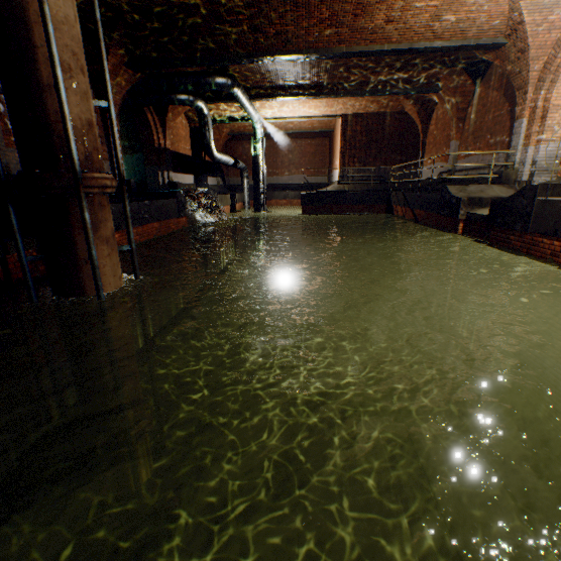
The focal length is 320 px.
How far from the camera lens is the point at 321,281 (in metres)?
19.1

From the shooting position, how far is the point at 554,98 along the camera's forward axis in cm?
990

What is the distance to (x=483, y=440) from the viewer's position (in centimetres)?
671

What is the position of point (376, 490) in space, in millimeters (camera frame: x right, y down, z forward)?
(1872, 4109, 6151)

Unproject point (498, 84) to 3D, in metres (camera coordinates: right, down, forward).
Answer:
(8.04, -7.21, 12.50)

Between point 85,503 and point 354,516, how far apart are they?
478cm

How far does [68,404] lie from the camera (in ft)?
22.6

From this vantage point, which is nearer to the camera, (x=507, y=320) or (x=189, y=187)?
(x=507, y=320)

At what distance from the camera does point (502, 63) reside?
36.0ft

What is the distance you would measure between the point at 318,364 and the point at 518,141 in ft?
32.1

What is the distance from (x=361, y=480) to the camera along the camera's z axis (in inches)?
252

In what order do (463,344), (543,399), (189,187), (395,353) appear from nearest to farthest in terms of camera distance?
(543,399) → (463,344) → (395,353) → (189,187)

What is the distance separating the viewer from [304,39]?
1014 cm

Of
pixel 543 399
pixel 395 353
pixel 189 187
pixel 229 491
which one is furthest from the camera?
pixel 189 187

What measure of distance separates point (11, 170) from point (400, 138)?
19.3 meters

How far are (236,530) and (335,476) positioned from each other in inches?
86.9

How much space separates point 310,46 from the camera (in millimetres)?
10456

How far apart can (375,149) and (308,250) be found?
7411mm

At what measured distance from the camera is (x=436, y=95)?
51.4 ft

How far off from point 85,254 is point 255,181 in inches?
705

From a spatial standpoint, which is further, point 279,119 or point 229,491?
point 279,119

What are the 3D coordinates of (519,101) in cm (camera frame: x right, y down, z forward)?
(765, -573, 1088)

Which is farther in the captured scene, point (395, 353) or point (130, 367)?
point (395, 353)
